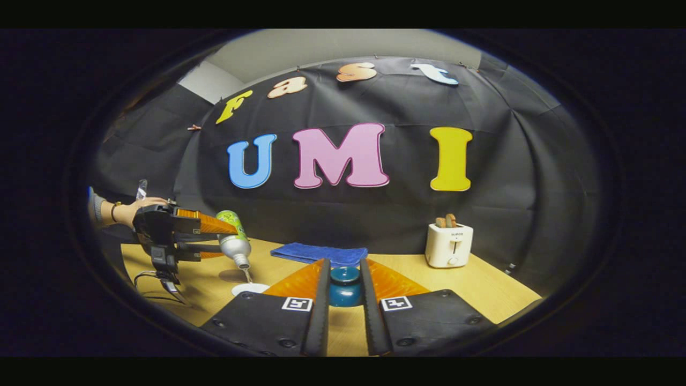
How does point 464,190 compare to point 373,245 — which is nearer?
point 464,190

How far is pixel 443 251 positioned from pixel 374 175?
0.359 metres

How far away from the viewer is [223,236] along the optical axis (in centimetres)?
25.2

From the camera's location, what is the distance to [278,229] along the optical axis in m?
0.699

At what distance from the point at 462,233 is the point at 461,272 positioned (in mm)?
132

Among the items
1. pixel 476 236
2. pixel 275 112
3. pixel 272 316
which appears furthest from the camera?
pixel 275 112

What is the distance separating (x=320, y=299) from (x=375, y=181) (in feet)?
1.666

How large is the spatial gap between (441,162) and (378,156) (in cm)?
22.5

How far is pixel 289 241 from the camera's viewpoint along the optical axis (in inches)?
27.62

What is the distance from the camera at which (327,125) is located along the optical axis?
1.816 ft

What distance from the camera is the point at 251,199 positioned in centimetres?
70.4

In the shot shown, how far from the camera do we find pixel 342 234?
62.3 cm

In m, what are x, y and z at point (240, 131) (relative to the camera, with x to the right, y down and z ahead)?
(-0.568, -0.470, 0.654)

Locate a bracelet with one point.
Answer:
(112, 212)

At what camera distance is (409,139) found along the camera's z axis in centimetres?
47.3

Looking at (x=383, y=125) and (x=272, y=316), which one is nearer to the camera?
(x=272, y=316)

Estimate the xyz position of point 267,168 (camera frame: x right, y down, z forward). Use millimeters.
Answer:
(-336, -190, 646)

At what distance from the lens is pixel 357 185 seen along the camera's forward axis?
1.859 ft
